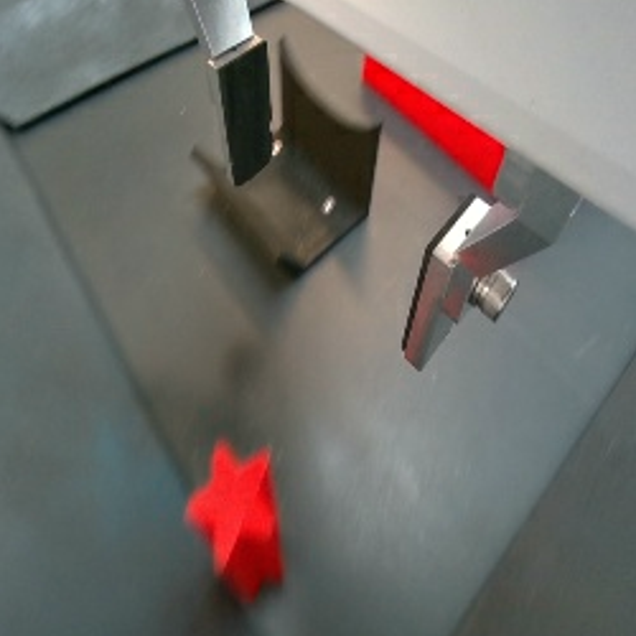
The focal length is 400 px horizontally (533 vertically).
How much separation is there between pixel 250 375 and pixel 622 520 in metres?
0.233

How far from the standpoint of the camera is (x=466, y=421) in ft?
0.925

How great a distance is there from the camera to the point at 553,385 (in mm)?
296

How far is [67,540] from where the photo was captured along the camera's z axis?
18.5cm

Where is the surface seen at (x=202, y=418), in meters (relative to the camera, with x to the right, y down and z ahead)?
(-0.081, 0.053, 0.276)

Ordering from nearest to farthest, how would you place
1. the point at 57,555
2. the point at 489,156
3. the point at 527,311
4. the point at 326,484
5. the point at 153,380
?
the point at 57,555 < the point at 326,484 < the point at 153,380 < the point at 527,311 < the point at 489,156

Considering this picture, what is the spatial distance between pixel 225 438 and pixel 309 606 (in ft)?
0.315

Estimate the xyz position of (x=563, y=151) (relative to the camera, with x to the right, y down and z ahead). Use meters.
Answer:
(0.041, -0.021, 0.066)

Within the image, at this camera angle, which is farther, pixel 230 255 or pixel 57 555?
pixel 230 255

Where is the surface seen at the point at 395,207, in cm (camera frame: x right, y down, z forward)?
(7.1, -7.7, 36.9)

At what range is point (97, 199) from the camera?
14.26 inches

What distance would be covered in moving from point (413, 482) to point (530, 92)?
227 millimetres

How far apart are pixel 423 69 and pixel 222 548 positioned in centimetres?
13.6

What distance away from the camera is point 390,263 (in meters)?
0.341

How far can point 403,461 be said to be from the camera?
0.269 m

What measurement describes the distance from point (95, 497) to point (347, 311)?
195mm

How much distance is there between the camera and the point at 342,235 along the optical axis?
0.346m

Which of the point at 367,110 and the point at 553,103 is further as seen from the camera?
the point at 367,110

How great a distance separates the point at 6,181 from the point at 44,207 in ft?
0.102

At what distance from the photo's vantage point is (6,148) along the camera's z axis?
0.371 metres

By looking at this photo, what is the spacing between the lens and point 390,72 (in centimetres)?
41.8

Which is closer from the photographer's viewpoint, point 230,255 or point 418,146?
point 230,255

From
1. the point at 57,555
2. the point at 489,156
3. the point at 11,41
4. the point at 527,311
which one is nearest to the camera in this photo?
the point at 57,555
